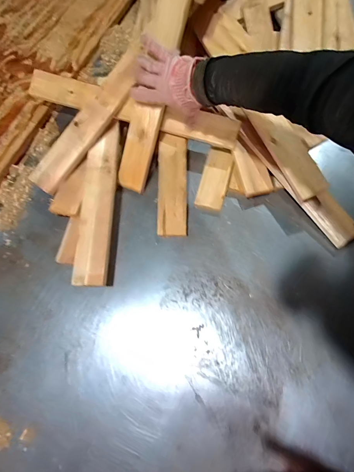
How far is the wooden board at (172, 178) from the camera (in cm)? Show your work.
Edge pixels: (173, 135), (172, 236)
Real size ≈ 22.0 cm
Apparent size = √((173 − 172)² + (236 − 135)²) = 101 px
Focal length ≈ 250 px
Distance from the camera = focal length × real size ÷ apparent size = 250 × 22.0 ÷ 101 = 54.5 cm
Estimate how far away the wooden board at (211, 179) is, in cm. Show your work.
Edge pixels: (223, 149), (207, 210)
Real size ≈ 14.0 cm
Apparent size = √((223 − 207)² + (210 − 149)²) = 63 px
Distance from the camera = focal length × real size ÷ apparent size = 250 × 14.0 ÷ 63 = 55.6 cm
